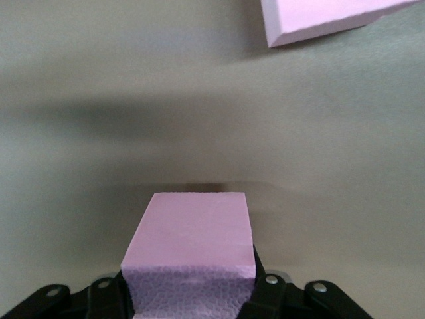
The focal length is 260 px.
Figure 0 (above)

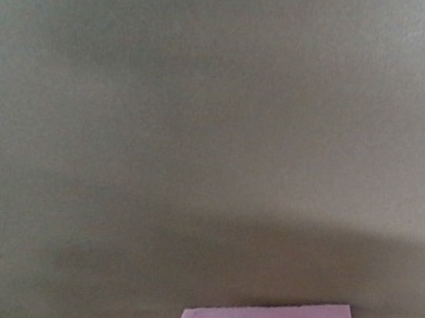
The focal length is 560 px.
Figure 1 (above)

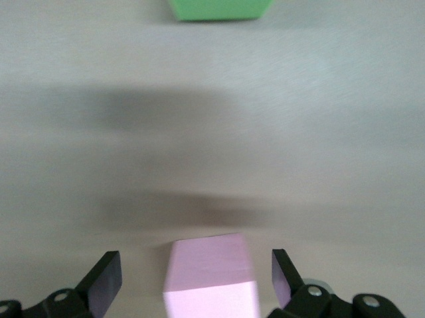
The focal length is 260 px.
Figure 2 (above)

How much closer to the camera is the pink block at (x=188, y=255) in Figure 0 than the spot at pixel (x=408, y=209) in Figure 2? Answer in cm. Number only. 10.5
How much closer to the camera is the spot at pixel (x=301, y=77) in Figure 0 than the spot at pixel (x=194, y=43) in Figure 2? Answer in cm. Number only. 2.6
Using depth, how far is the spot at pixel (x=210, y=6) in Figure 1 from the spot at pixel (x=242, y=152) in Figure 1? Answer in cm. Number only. 4.4
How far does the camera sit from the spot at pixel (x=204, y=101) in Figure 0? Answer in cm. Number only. 17.0
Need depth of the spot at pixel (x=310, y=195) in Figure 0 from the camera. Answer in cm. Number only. 18.2
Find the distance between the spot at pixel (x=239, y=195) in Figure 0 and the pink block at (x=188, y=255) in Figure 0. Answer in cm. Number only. 6.1
